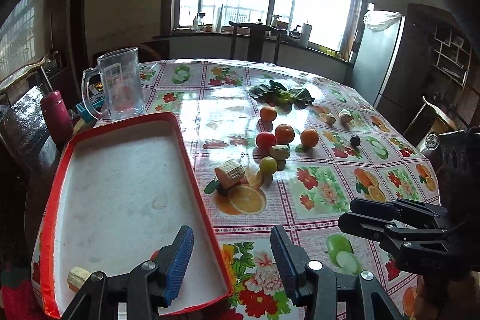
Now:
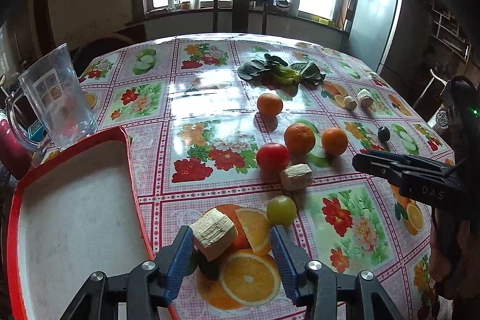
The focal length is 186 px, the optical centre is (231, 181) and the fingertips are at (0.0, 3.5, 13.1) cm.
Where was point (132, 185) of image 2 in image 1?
[180, 145]
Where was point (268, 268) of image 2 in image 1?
[258, 195]
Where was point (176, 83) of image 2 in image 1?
[204, 94]
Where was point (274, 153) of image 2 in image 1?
[266, 137]
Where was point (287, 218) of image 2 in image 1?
[271, 168]
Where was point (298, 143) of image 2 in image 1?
[282, 134]
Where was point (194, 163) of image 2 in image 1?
[217, 140]
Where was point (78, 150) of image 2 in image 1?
[135, 122]
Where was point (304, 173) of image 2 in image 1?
[283, 148]
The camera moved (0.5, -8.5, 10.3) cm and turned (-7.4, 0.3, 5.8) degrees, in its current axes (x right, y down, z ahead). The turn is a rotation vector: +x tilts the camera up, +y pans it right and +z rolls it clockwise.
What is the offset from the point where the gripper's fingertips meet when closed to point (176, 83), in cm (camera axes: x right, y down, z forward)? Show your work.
Match in image 1: (204, 94)
Lens distortion: too large to triangulate
Depth by eye ≈ 27.8 cm
Right of the camera ≈ -9.5 cm
Down from the camera ≈ -17.0 cm
From the fingertips = (right, down, depth) - fingertips = (-9.5, -17.0, 27.8) - (0.0, 3.5, 13.1) = (-9.5, -20.5, 14.7) cm
Between the fingers? no
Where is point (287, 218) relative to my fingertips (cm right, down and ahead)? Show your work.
Match in image 1: (271, 168)
Lens distortion: small
Corrected for the turn = (271, 168) rotated by (7.4, -0.3, -5.8) degrees = (268, 140)
Parallax in y = 140 - 218 = -78 px
Pixels from centre = 140 - 181 = -41 px
Depth = (focal length × move down - pixels from centre × move ahead) / parallax = (186 × (-8.5) - (-41) × 10.3) / (-78) = (-1581 - (-422.3)) / (-78) = -1158.7 / (-78) = 14.9 cm
Right of the camera ≈ 4.7 cm
Down from the camera ≈ 3.1 cm
From the fingertips = (right, down, depth) - fingertips = (4.7, 3.1, 14.9) - (0.0, 3.5, 13.1) = (4.7, -0.4, 1.8) cm
Between the fingers? no
